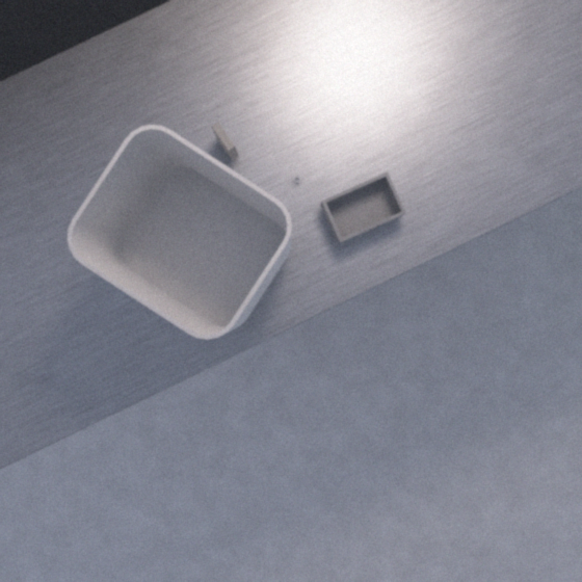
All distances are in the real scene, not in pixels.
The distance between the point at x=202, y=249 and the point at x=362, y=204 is 9.6 in.
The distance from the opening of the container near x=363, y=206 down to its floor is 1.1 in.
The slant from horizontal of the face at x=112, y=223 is 90°.
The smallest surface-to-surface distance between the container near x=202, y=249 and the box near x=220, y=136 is 1.4 in.
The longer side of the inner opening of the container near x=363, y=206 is 3.6 in.
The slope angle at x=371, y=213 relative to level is 0°.
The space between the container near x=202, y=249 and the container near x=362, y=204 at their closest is 2.3 in.
